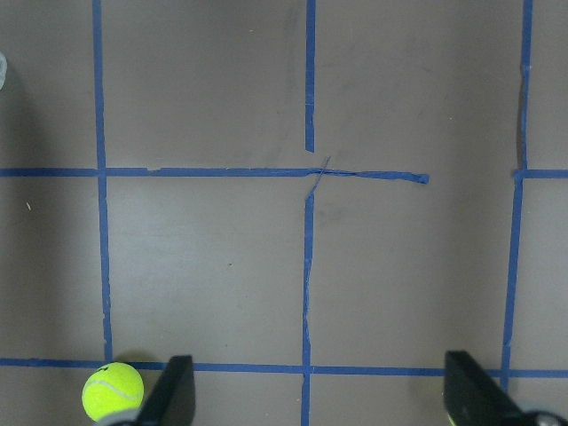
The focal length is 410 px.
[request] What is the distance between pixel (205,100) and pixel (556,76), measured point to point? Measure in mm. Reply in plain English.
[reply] I get 388 millimetres.
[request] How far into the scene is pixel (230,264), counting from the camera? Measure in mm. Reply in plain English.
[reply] Roughly 487 millimetres.
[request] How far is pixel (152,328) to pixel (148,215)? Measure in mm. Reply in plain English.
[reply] About 138 millimetres.
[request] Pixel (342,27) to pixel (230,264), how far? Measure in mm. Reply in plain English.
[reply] They're about 296 millimetres apart.
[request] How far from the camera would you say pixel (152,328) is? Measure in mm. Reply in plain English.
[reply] 499 millimetres, roughly.
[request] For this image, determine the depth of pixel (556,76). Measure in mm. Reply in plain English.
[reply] I'd say 449 millimetres.
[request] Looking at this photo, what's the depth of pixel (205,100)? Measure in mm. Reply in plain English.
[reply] 466 millimetres.
